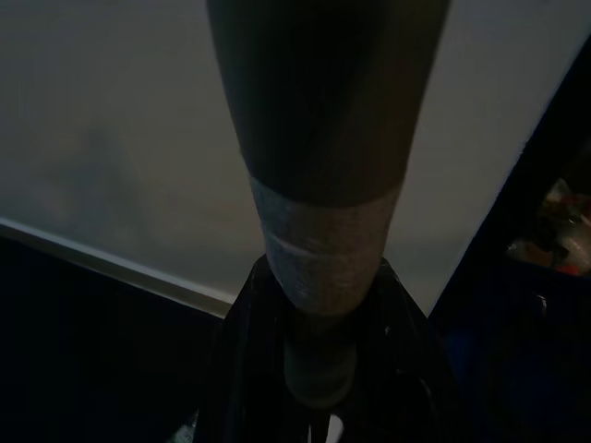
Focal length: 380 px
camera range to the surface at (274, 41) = 0.05 meters
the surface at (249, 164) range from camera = 0.06 meters
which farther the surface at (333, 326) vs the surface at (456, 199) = The surface at (456, 199)
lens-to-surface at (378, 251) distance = 0.07 meters
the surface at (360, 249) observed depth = 0.06 meters
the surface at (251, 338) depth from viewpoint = 0.07 meters
